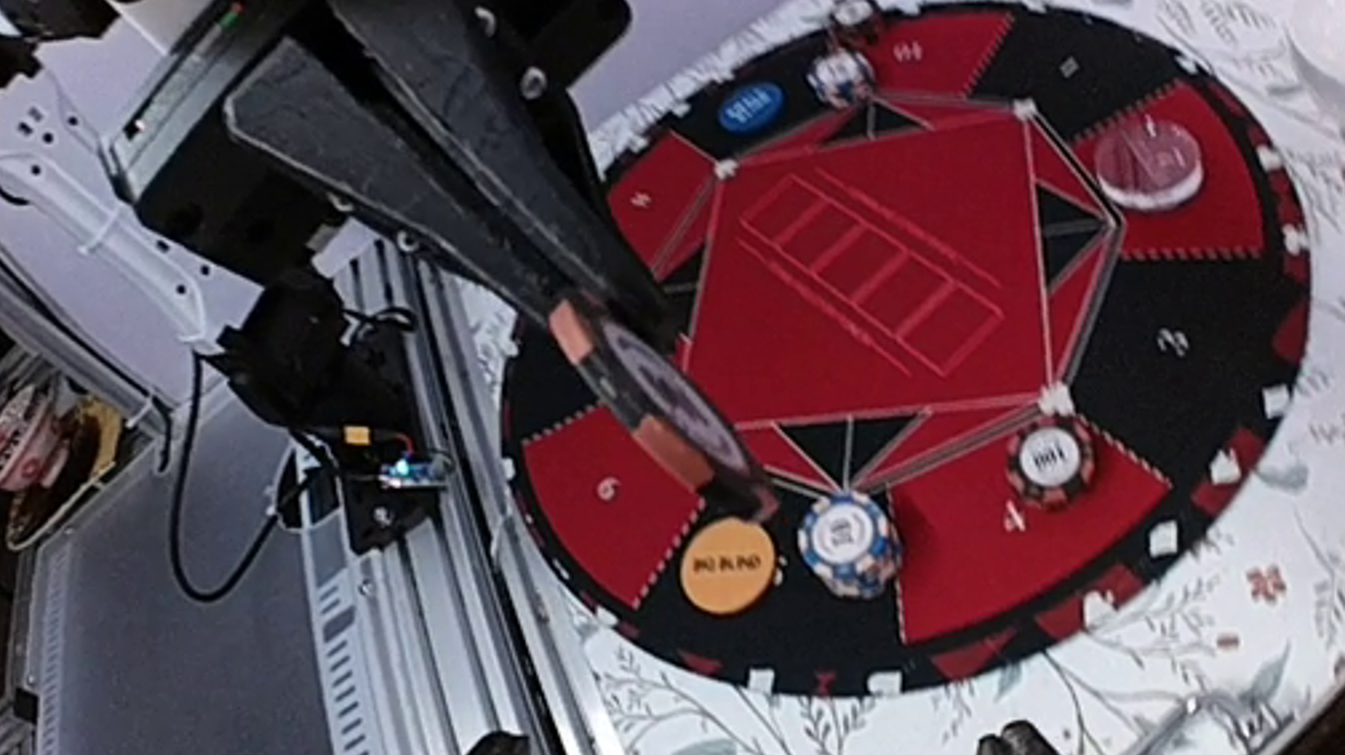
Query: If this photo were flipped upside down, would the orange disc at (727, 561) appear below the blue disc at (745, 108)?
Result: no
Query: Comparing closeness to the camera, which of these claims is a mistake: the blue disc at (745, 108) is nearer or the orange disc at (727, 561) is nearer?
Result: the blue disc is nearer
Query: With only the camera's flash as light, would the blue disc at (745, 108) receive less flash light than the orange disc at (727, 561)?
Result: yes
